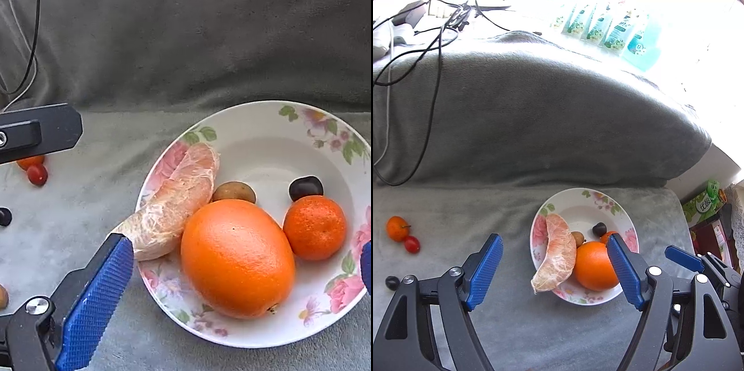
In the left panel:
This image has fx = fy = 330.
**Question:** Please estimate how far point (256,213) lies from the round white floral-rimmed plate at (269,130).
(A) 5.0 cm
(B) 8.6 cm
**Answer:** (B)

**Question:** please estimate depth for the round white floral-rimmed plate at (269,130)
(A) 45.2 cm
(B) 84.0 cm
(C) 24.4 cm
(D) 13.1 cm
**Answer:** (C)

**Question:** Could you estimate how much farther point (31,54) is from the camera than point (256,213)?
(A) 7.4 cm
(B) 15.6 cm
**Answer:** (B)

**Question:** How far does point (202,283) lie from the point of view of this shot?
(A) 8.6 cm
(B) 17.8 cm
**Answer:** (B)

**Question:** point (248,342) further from lens than point (101,58)
(A) Yes
(B) No
**Answer:** (B)

**Question:** Need to know if point (156,232) is further from the camera than point (342,100).
(A) No
(B) Yes
**Answer:** (A)

